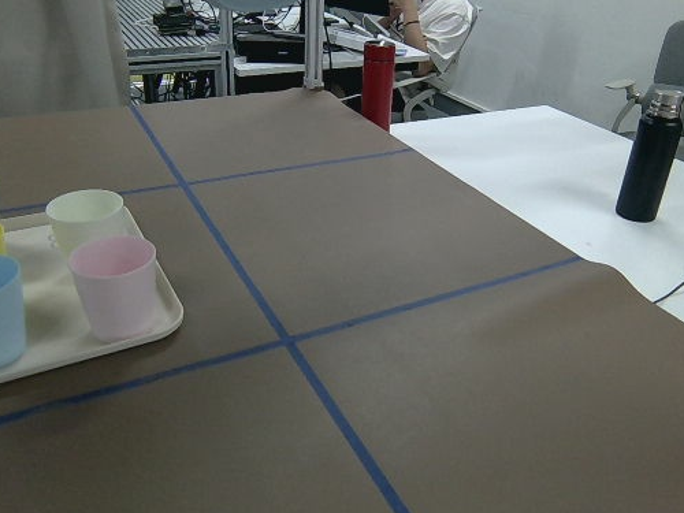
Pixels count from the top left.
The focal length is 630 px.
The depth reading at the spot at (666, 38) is 240cm.
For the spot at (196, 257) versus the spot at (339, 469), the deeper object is the spot at (196, 257).
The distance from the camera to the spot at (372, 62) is 124cm.
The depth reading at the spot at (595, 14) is 280cm.
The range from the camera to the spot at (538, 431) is 53cm.
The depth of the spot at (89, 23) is 162cm.
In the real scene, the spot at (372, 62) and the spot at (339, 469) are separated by 93cm, point to point.
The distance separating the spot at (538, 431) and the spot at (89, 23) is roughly 155cm.
